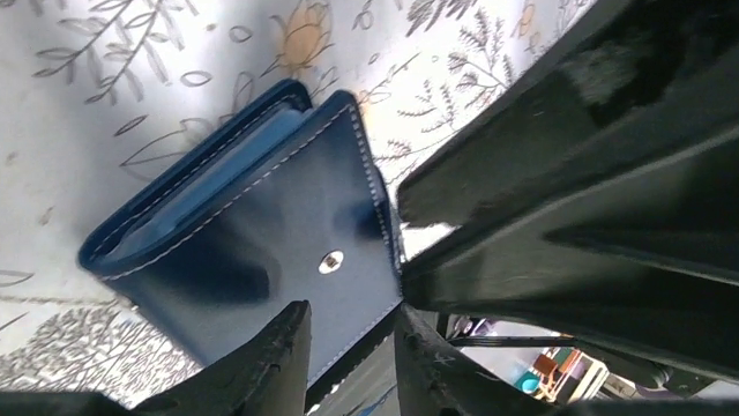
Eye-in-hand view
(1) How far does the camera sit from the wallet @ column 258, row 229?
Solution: 13.9 cm
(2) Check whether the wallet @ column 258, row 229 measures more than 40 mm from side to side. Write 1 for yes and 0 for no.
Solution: 1
